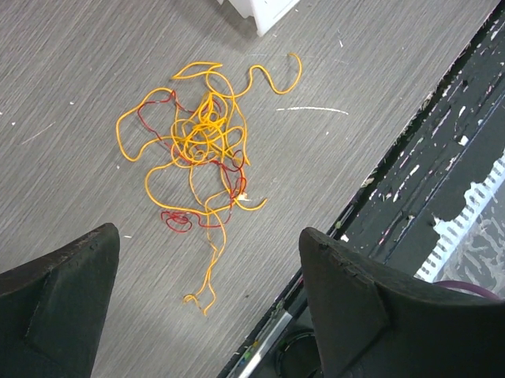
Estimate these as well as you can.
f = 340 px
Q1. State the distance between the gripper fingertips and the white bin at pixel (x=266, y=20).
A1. 9.1 in

